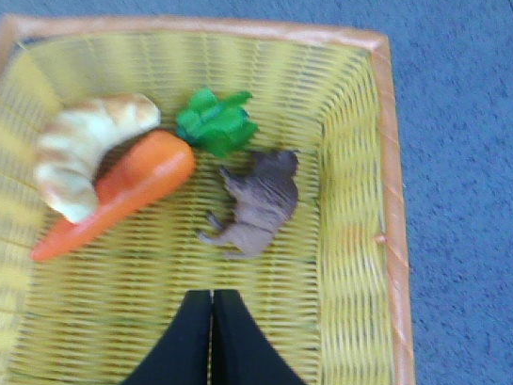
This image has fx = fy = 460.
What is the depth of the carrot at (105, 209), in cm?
33.7
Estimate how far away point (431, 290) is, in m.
0.346
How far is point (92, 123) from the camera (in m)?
0.339
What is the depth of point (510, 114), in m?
0.388
